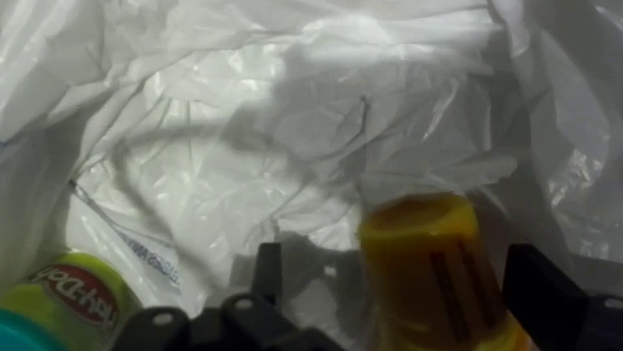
What's the z-distance of the tilted yellow-amber plastic cup at pixel (437,294) from the camera?
A) 238 millimeters B) 137 millimeters
Answer:
B
Depth-wise, point (99,221) or point (12,3): which comes first?
A) point (99,221) B) point (12,3)
Answer:
B
From the tilted yellow-amber plastic cup at pixel (437,294), how far is point (450,67)?
A) 34 millimeters B) 70 millimeters
Answer:
B
